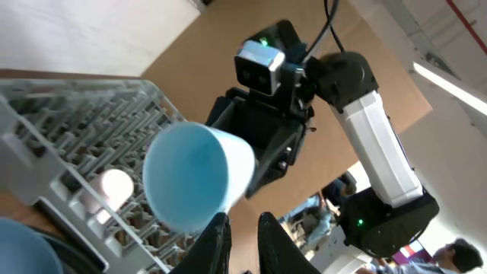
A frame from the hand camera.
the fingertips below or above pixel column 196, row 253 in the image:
above
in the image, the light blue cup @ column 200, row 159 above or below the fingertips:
above
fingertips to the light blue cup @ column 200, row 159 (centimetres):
8.8
